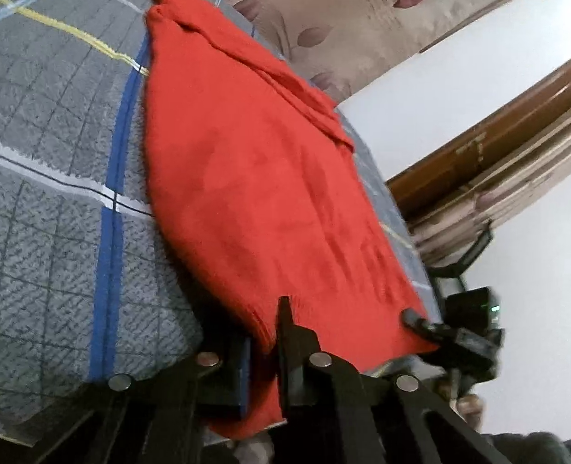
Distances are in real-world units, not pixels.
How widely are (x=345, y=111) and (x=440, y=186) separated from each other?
0.803m

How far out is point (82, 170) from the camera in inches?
3.34

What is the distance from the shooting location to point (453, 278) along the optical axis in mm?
1460

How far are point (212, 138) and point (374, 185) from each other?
1.845ft

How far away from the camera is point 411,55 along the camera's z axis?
62.0 centimetres

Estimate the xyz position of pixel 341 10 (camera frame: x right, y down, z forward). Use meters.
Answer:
(0.136, -0.486, 0.476)

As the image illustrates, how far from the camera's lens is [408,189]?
4.055 ft

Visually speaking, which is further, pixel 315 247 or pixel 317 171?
pixel 317 171

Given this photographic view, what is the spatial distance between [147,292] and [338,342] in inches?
4.81

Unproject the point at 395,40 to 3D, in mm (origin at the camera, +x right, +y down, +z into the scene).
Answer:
(300, -494, 574)

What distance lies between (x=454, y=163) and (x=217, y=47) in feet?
4.079

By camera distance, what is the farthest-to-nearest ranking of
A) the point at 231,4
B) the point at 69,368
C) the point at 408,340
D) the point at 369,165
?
the point at 369,165
the point at 231,4
the point at 408,340
the point at 69,368

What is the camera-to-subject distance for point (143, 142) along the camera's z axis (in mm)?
119

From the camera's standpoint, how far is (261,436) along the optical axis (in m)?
0.283

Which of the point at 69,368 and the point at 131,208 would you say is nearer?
the point at 69,368

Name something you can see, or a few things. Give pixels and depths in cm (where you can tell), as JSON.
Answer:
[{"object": "red garment", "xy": [260, 175], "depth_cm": 18.4}, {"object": "plaid bedspread", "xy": [5, 192]}]

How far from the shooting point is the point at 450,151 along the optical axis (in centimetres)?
105.0

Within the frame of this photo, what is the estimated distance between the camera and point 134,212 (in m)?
0.099
